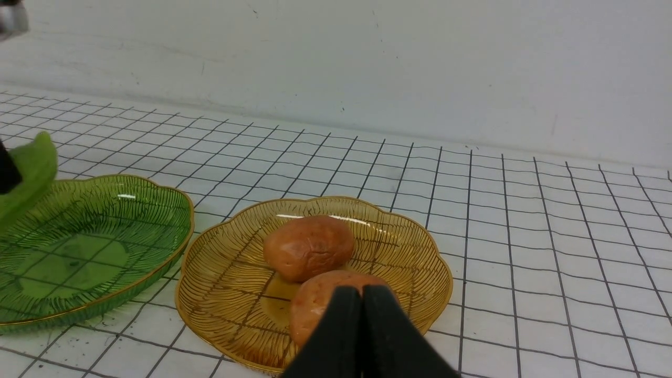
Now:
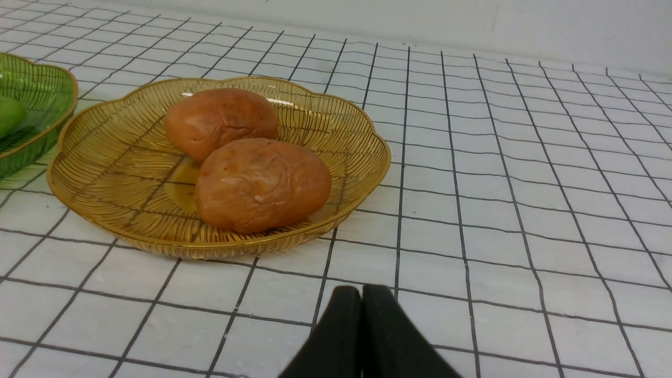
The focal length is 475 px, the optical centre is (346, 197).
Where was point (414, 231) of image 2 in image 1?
[475, 353]
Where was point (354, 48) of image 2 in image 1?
[420, 152]
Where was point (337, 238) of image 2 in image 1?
hidden
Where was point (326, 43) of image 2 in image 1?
[395, 148]
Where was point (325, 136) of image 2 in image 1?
[394, 251]
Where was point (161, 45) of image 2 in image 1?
[254, 155]
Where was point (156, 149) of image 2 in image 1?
[253, 263]
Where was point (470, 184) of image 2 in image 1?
[528, 304]
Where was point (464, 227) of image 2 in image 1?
[521, 350]
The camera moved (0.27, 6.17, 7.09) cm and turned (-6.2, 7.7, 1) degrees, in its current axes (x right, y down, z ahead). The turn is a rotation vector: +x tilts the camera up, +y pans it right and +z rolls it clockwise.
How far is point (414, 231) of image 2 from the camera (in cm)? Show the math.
Match in image 1: (475, 353)
Lens distortion: small
Corrected for the turn = (475, 353) rotated by (6.2, -7.7, -1) degrees = (408, 293)
Disparity in y = 293 - 231 = 62 px
Pixels from centre = 293 - 197 = 96 px
Depth = (focal length × move down - pixels from centre × move ahead) / disparity = (475 × 6.17 - 96 × 7.09) / 62 = (2930.75 - 680.64) / 62 = 2250.11 / 62 = 36.3 cm
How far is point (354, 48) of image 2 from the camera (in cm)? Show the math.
Match in image 1: (420, 152)
Lens distortion: small
Corrected for the turn = (420, 152) rotated by (6.2, -7.7, -1) degrees = (355, 99)
Disparity in y = 99 - 48 = 51 px
Pixels from centre = 99 - 197 = -98 px
Depth = (focal length × move down - pixels from centre × move ahead) / disparity = (475 × 6.17 - (-98) × 7.09) / 51 = (2930.75 - (-694.82)) / 51 = 3625.57 / 51 = 71.1 cm
